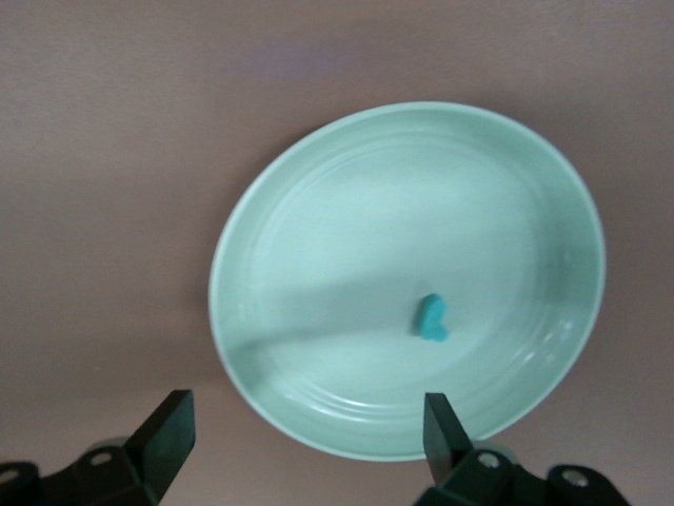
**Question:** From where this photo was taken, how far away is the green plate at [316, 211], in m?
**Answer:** 0.203 meters

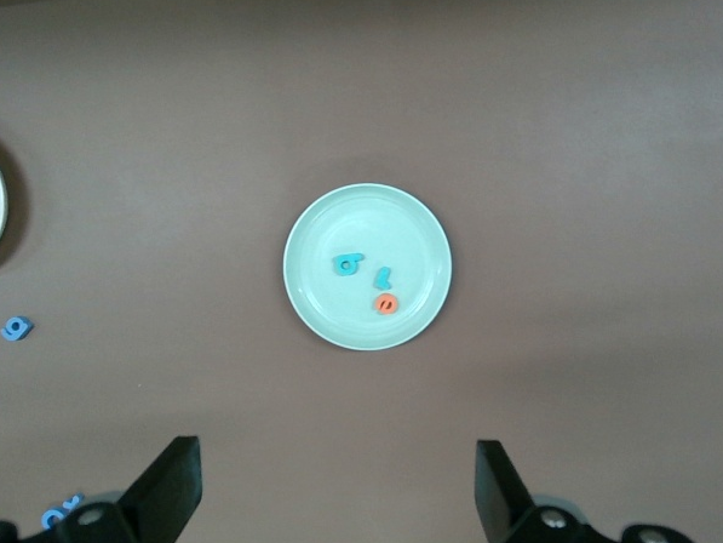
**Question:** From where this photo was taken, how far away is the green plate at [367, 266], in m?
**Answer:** 0.577 meters

